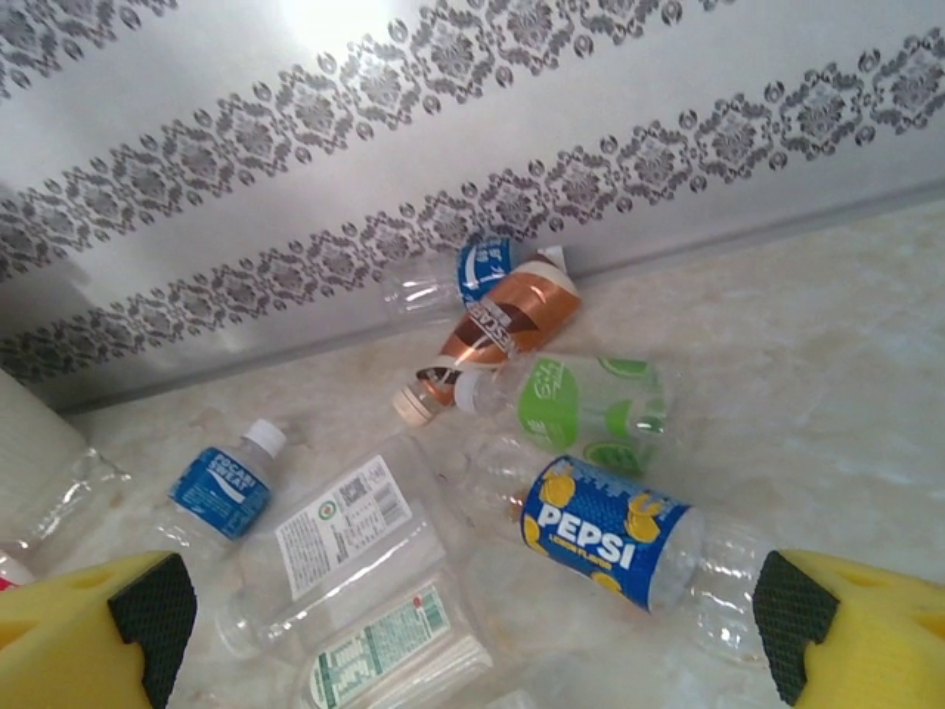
between the green-labelled bottle seen at <583, 406> and the blue label seen at <222, 495>, the one closer to the fingertips is the green-labelled bottle.
When the brown-labelled bottle seen at <502, 333> and the blue-labelled Pepsi bottle seen at <612, 556> are compared, the object closer to the robot's fingertips is the blue-labelled Pepsi bottle.
The horizontal direction the white-labelled bottle seen at <347, 533> must move in the image to reach the blue-labelled Pepsi bottle seen at <612, 556> is right.
The way the green-labelled bottle seen at <583, 406> must go, vertically in the frame, to land at the white-labelled bottle seen at <347, 533> is down.
